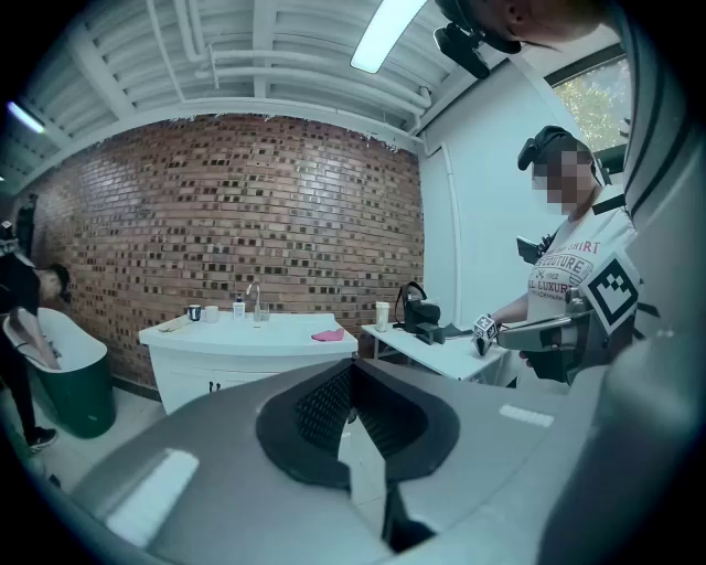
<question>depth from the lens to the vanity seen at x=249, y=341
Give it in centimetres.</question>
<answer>61.5cm</answer>
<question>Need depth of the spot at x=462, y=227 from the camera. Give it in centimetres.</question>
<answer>113.2cm</answer>
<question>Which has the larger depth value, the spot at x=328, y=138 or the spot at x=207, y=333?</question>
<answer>The spot at x=328, y=138</answer>
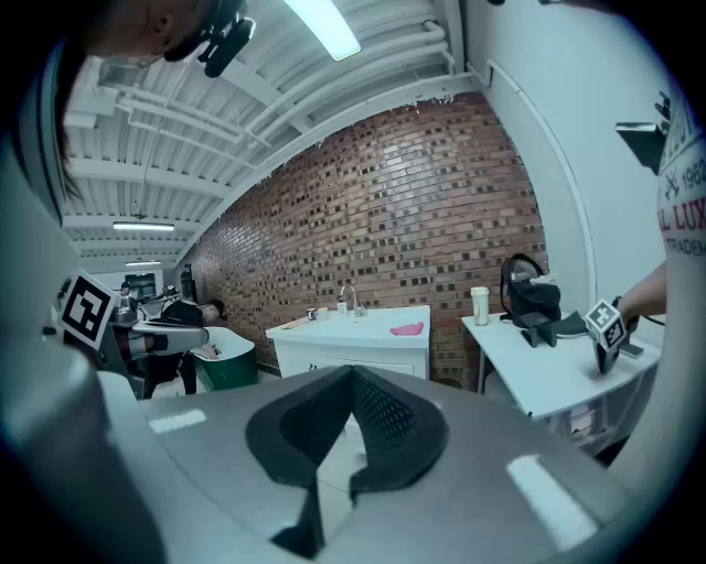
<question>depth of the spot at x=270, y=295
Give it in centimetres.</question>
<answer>175.4cm</answer>
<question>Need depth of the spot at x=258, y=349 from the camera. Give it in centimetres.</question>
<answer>199.7cm</answer>
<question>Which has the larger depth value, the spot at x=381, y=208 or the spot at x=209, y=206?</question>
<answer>The spot at x=209, y=206</answer>
